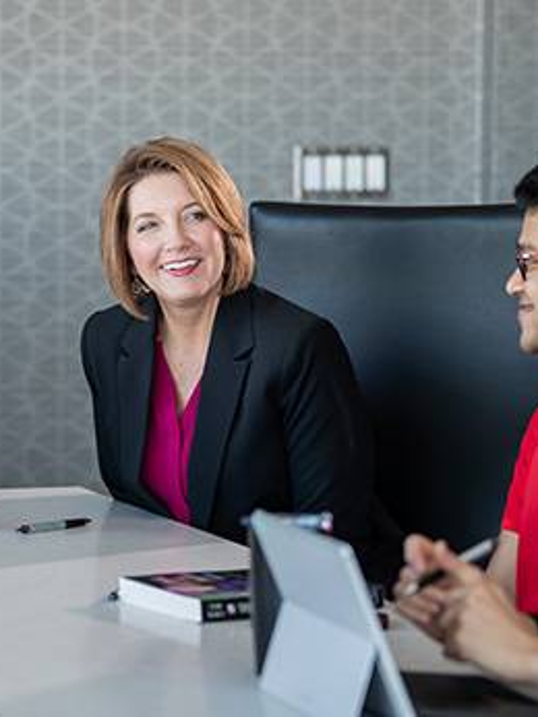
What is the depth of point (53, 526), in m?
2.709
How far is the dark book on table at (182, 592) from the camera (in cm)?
220.9
